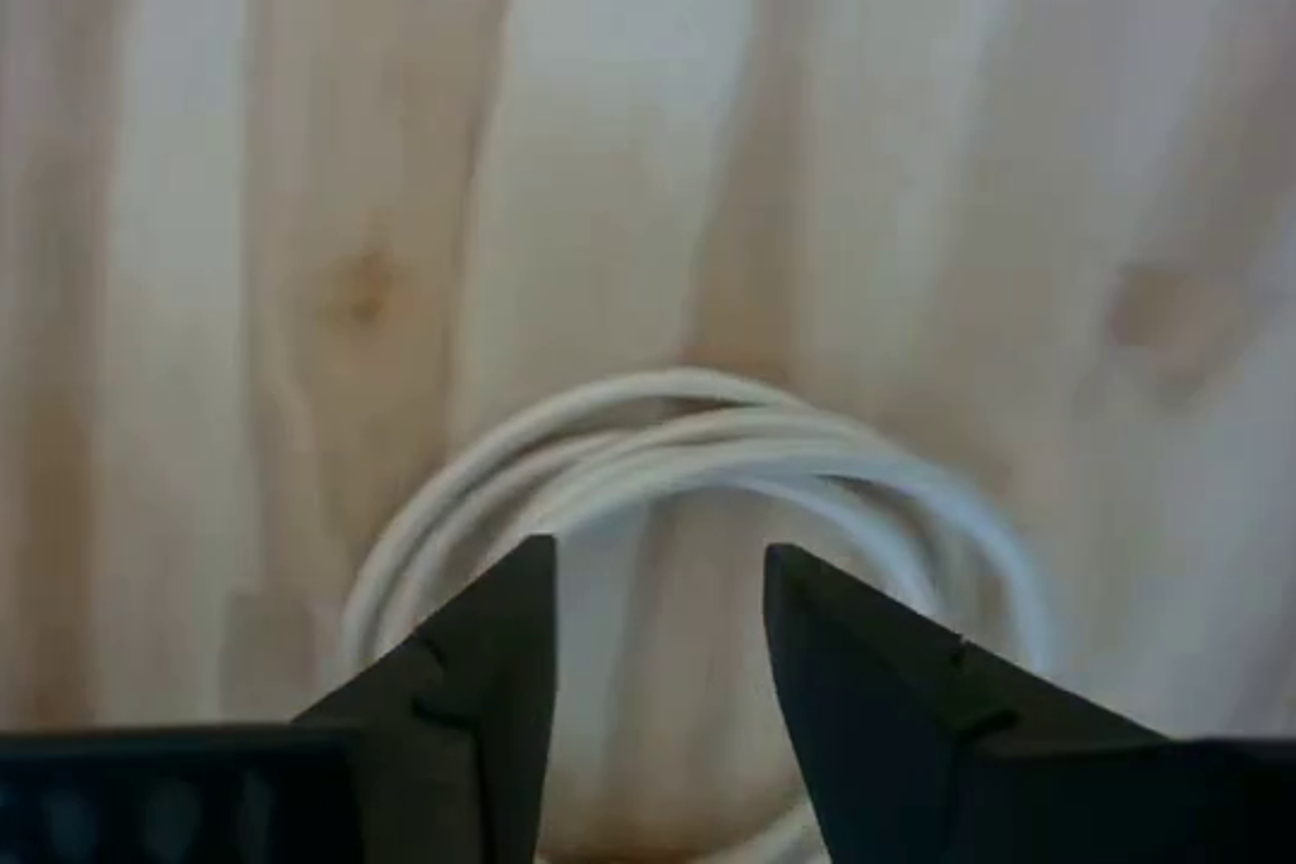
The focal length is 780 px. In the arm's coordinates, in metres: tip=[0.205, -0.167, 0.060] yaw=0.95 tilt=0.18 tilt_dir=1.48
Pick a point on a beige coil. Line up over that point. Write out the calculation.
Beige coil: pixel (711, 514)
Spot straight below the gripper: (610, 475)
Gap right in the image ≈ 0.024 m
Gap up in the image ≈ -0.013 m
Image right, in the arm's axes = (cos(yaw), sin(yaw)) = (cos(0.95), sin(0.95)) = (0.582, 0.813)
Image up, in the arm's axes = (-sin(yaw), cos(yaw)) = (-0.813, 0.582)
Move = gap right * image right + gap up * image up = 0.024 * (0.582, 0.813) + (-0.013) * (-0.813, 0.582) = (0.025, 0.012) m
New position = tip + move = (0.205, -0.167) + (0.025, 0.012) = (0.230, -0.155) m
Distance to move = sqrt(0.025^2 + 0.012^2) = 0.028 m
Lined up before the move (within 0.02 m)? 0.028 >= 0.02, so no
